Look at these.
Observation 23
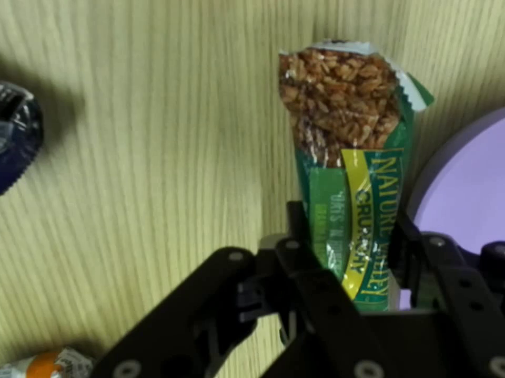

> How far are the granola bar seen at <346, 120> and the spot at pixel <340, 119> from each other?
0.2 cm.
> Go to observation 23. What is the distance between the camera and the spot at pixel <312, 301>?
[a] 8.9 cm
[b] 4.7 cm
a
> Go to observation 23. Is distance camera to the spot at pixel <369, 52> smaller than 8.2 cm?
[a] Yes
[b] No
b
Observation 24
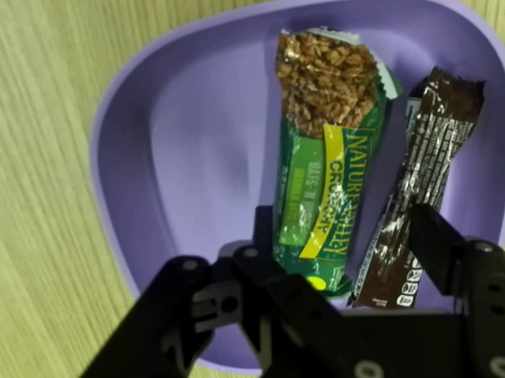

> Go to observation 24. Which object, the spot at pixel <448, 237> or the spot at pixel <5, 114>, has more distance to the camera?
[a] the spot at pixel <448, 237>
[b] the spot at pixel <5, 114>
b
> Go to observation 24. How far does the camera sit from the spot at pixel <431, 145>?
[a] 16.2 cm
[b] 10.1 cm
a
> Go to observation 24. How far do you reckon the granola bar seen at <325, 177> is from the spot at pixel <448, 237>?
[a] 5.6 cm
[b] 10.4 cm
a
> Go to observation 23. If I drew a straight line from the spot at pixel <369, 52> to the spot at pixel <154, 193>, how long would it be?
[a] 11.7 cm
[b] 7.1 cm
a
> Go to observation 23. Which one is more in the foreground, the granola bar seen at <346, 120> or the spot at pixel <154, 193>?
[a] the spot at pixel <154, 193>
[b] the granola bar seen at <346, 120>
b
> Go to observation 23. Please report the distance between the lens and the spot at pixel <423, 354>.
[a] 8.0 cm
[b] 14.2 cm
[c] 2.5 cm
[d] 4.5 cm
a
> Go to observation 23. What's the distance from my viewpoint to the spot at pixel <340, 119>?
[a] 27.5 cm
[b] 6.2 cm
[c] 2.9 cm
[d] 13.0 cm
d
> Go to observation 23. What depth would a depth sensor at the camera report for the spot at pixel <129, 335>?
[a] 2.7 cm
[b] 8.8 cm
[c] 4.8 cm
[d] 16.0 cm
b
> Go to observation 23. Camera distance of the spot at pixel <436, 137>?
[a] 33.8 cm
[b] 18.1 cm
b
